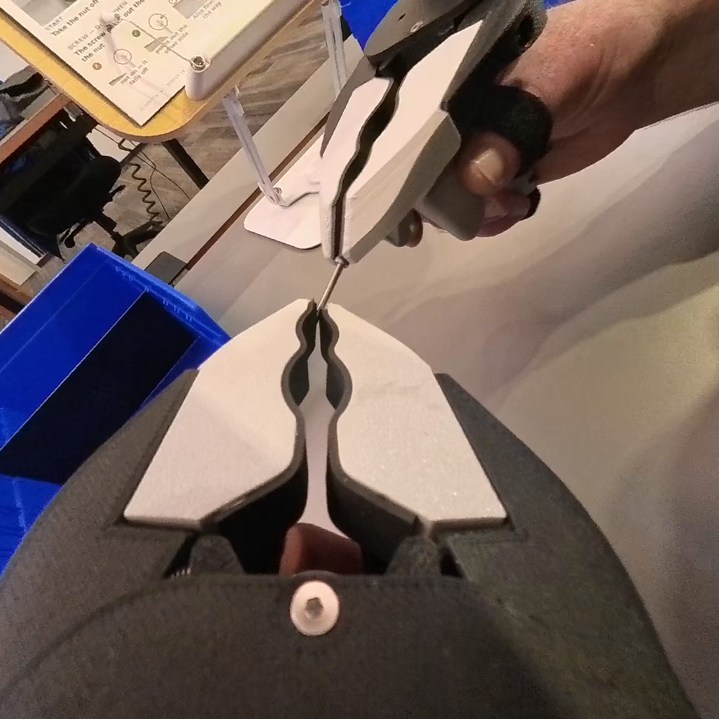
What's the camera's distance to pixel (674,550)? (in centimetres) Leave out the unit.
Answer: 18.0
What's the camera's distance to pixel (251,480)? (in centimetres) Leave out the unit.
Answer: 6.8
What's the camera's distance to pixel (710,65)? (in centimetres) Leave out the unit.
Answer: 18.9
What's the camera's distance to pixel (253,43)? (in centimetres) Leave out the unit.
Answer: 29.5
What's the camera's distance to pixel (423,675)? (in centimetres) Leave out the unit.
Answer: 4.7
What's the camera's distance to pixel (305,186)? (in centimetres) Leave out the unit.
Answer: 45.3
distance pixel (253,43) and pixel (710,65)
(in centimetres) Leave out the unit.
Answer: 29.5
